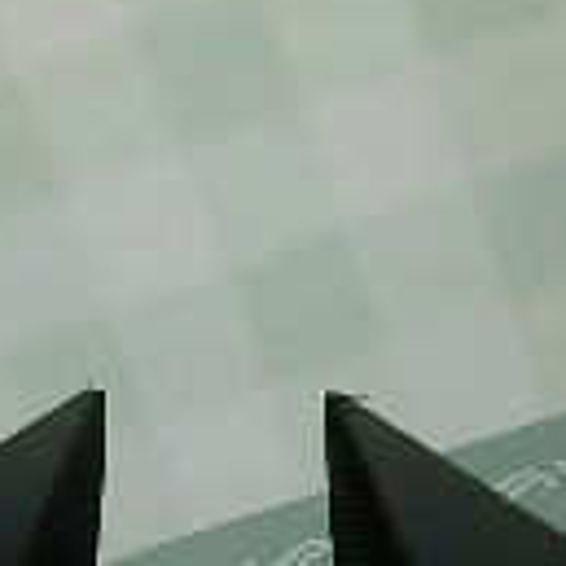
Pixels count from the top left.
Estimate the distance from the camera to the spot at pixel (89, 19).
(a) 5.8 in (b) 12.0 in (c) 8.4 in (d) 4.0 in
b
Compute the depth of the spot at pixel (528, 493) in camera coordinates.
(a) 21.1 in (b) 13.2 in
b
The spot at pixel (357, 50) is how far from the camera?
(a) 23.5 in (b) 12.1 in (c) 45.9 in
b
